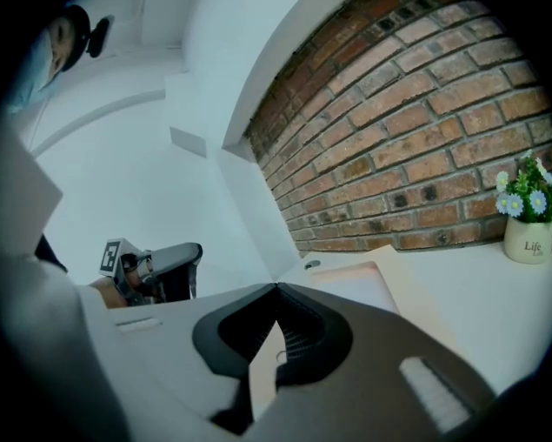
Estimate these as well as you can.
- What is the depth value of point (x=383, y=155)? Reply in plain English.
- About 24.6 cm from the camera.
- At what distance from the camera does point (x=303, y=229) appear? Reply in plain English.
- Estimated at 58.7 cm.
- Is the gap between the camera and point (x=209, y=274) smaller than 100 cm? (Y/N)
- Y
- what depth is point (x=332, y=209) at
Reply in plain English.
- The depth is 43.0 cm.
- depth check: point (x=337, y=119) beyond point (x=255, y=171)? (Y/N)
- N
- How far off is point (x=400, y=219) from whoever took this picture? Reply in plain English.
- Maybe 26.8 cm.
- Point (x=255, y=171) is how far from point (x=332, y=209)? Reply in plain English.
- Best guess: 43.8 cm.
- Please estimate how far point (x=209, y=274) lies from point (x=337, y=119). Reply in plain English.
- Around 76.3 cm.
